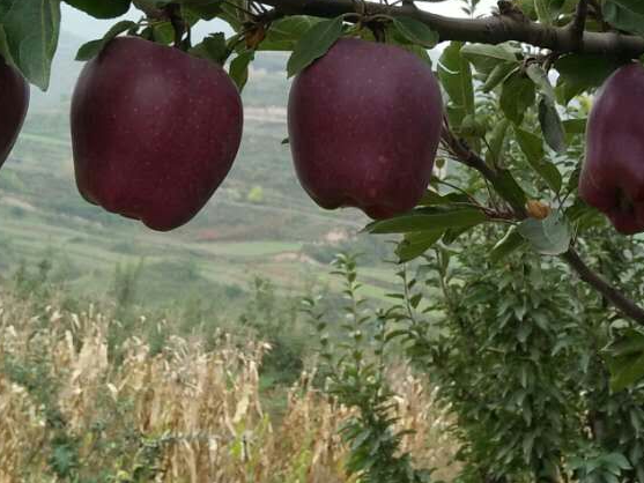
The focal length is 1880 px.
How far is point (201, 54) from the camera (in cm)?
87.2
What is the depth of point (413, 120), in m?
0.890
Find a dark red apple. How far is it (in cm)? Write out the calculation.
Pixel: (153, 131)
Edge pixels: (150, 44), (158, 230)
Size in pixels = √((158 − 150)² + (230 − 44)²) = 186 px
Physical size ≈ 8.5 cm
Distance from the camera = focal length × physical size / size in pixels = 1880 × 8.5 / 186 = 85.9 cm
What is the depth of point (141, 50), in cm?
85.7
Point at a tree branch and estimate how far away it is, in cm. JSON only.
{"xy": [337, 7], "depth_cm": 86.8}
